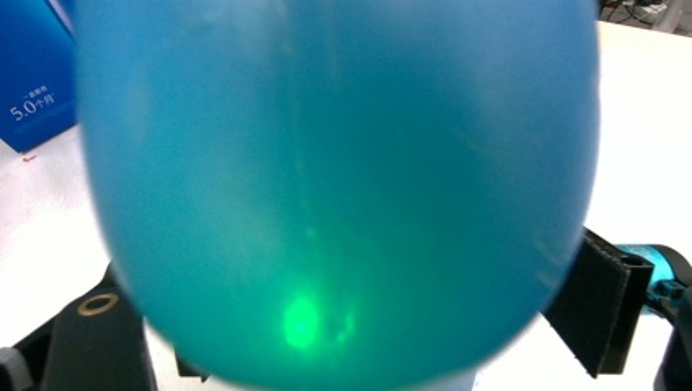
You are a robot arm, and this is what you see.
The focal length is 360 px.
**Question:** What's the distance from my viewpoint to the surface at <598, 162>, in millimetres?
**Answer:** 210 mm

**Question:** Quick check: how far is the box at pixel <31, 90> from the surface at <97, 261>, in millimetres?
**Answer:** 183 mm

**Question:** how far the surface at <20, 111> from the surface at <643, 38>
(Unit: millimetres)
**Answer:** 517 mm

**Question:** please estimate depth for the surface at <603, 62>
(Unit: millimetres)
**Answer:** 266 mm

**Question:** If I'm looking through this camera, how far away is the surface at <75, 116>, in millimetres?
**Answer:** 323 mm

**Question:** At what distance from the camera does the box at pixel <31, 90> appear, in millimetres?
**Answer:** 293 mm

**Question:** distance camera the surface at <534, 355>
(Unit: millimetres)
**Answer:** 152 mm

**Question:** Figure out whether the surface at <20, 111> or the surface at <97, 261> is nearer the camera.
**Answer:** the surface at <97, 261>

